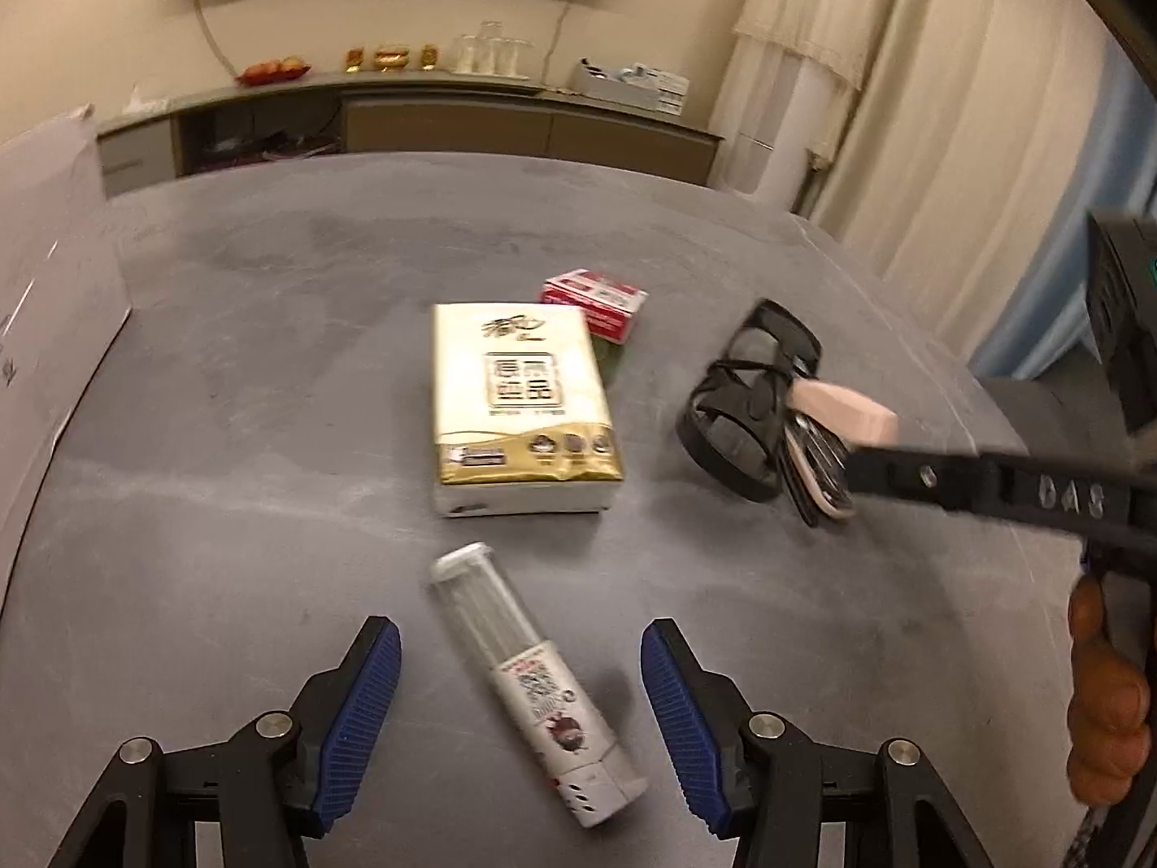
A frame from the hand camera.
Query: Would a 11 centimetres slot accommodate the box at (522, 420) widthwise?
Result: Yes
